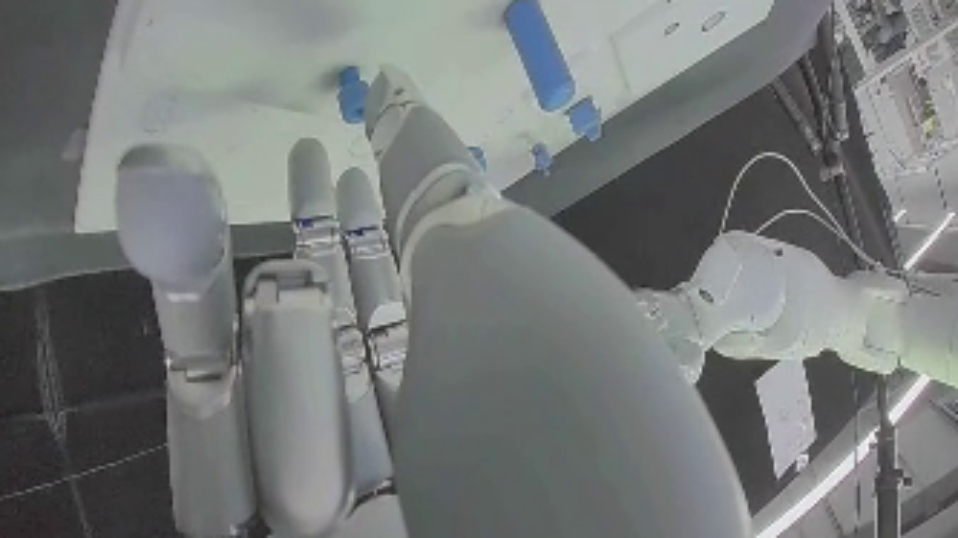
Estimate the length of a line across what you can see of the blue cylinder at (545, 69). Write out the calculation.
Real span ≈ 4.1 cm
Opposite edges: (518, 1), (562, 108)
Span in the image = √((562 - 518)² + (108 - 1)²) = 116 px
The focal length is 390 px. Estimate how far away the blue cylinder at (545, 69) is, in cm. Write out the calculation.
Depth = focal length × real span / span in the image = 390 × 4.1 / 116 = 13.8 cm
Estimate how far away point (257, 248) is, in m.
0.278
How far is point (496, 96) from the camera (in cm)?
23.3
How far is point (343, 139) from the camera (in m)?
0.195
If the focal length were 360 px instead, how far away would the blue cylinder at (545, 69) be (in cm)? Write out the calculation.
Depth = focal length × real span / span in the image = 360 × 4.1 / 116 = 12.7 cm
